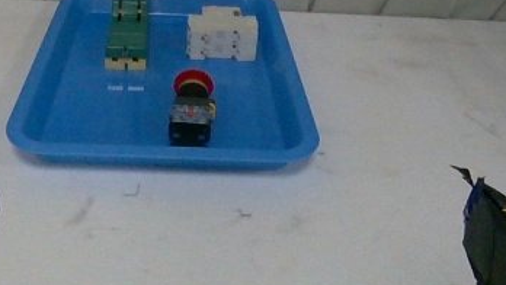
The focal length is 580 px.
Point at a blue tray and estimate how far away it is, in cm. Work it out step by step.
Position in the image: (70, 121)
Opposite edges: (31, 69), (301, 81)
Size in the image = sqrt((301 - 31)^2 + (81 - 69)^2) = 270 px
True size: about 25.8 cm
Depth = focal length * true size / size in the image = 580 * 25.8 / 270 = 55.4 cm
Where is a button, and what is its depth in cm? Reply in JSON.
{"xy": [192, 108], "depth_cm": 50.6}
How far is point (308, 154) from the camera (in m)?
0.471
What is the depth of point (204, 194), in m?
0.469
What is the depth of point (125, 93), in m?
0.580
